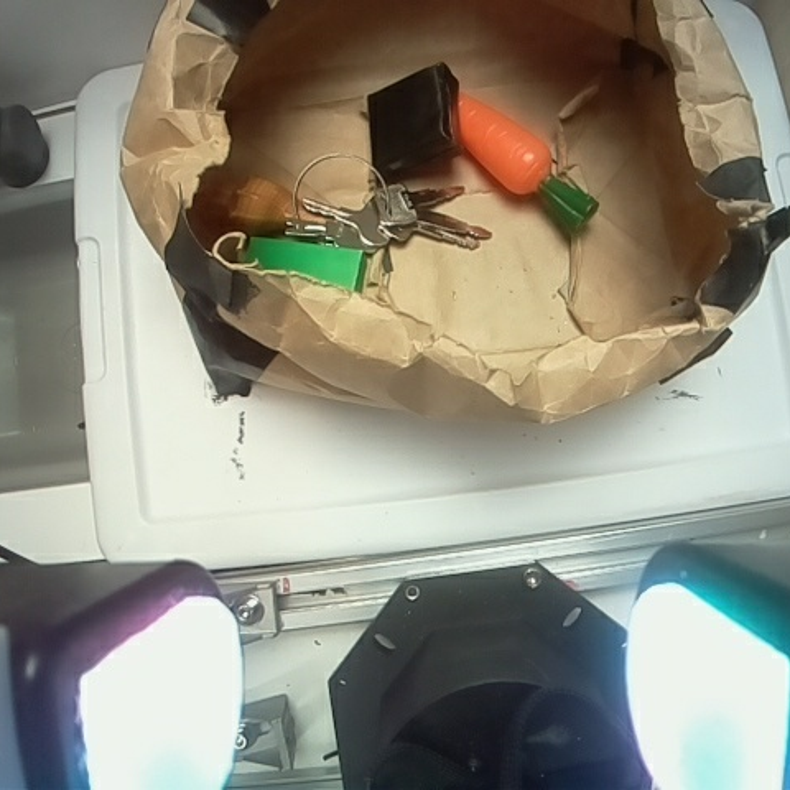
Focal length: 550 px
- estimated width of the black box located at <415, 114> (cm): 4.9
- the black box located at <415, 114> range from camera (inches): 10.8
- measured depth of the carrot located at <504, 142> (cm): 27.9
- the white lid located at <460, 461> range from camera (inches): 11.3
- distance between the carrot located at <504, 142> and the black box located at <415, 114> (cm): 4.8
